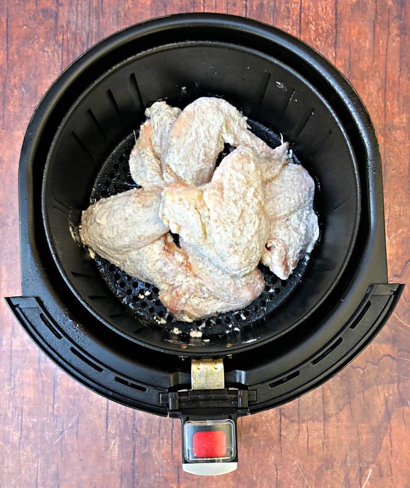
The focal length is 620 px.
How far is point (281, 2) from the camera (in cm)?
52.0
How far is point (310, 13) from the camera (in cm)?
52.0
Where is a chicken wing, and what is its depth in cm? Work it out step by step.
Position in the image: (223, 214)
Endpoints: (219, 267), (229, 154)
Apparent size = √((229 - 219)² + (267 - 154)²) = 113 px
Actual size ≈ 8.1 cm
Depth = focal length × actual size / apparent size = 620 × 8.1 / 113 = 44.4 cm
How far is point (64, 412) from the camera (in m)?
0.510
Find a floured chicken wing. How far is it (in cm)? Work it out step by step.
Position in the image: (174, 279)
Endpoints: (89, 233), (243, 306)
Apparent size = √((243 - 89)² + (306 - 233)²) = 170 px
Actual size ≈ 12.9 cm
Depth = focal length × actual size / apparent size = 620 × 12.9 / 170 = 47.0 cm
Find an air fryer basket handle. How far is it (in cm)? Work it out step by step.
Position in the image: (209, 427)
Endpoints: (208, 474), (209, 390)
Apparent size = √((209 - 208)² + (474 - 390)²) = 84 px
Actual size ≈ 5.6 cm
Depth = focal length × actual size / apparent size = 620 × 5.6 / 84 = 41.3 cm
